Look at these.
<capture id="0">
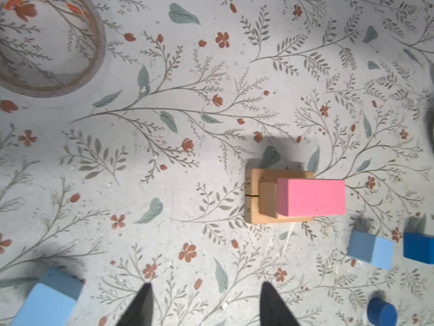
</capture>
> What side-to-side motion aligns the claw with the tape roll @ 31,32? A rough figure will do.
Left by 138 mm
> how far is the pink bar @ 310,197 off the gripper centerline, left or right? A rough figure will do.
Right by 89 mm
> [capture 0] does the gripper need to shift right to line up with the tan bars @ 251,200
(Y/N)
Y
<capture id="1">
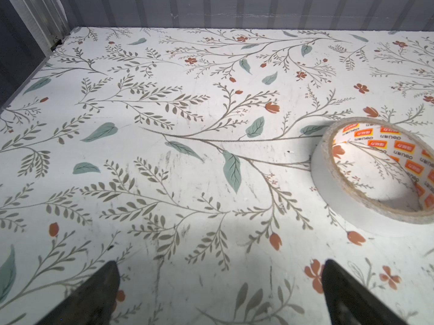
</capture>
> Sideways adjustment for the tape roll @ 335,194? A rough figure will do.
Right by 84 mm
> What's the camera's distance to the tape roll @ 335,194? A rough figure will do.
147 mm
